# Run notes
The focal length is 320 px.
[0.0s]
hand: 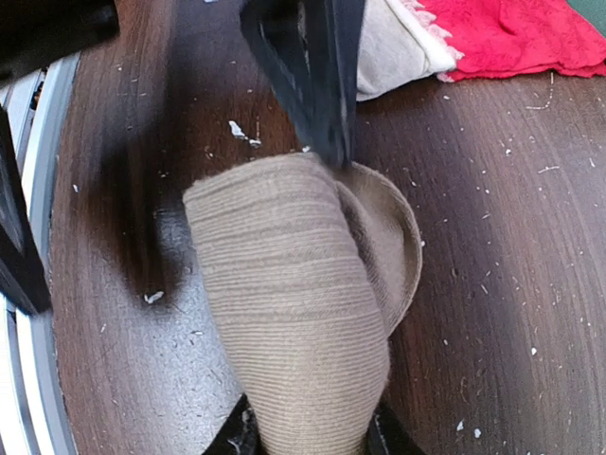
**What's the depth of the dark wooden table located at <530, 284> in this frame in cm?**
11.4 centimetres

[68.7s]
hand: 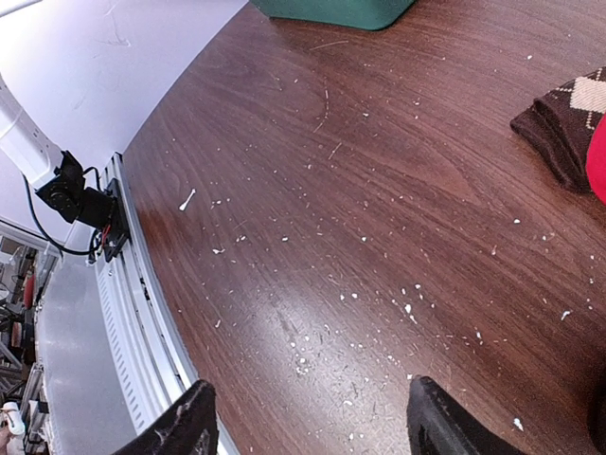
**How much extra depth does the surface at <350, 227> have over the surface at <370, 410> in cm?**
5.9 centimetres

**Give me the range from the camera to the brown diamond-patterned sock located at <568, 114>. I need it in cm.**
16.1 centimetres

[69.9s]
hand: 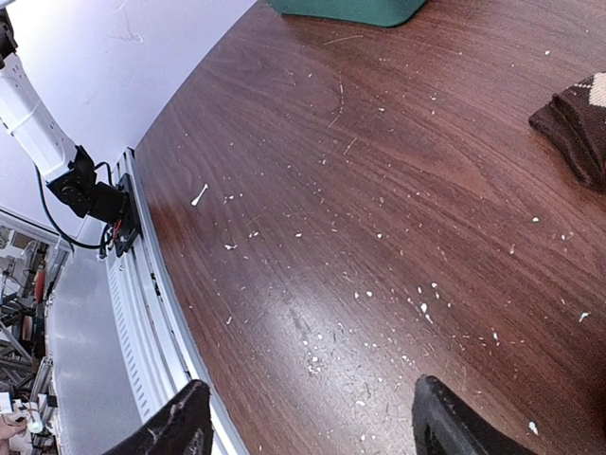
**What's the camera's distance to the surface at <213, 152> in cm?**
40.1 centimetres

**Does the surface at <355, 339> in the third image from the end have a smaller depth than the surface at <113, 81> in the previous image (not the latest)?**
yes

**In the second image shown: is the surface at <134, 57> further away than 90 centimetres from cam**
no

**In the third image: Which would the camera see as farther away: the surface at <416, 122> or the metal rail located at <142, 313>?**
the metal rail located at <142, 313>

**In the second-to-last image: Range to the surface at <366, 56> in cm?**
30.4 centimetres

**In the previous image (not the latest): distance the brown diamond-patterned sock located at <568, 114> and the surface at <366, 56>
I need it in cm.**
21.1 centimetres

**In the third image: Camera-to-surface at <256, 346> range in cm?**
25.2 centimetres

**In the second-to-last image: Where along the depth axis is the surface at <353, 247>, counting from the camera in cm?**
23.5 centimetres

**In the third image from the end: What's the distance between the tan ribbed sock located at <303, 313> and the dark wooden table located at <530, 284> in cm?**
10.9 centimetres

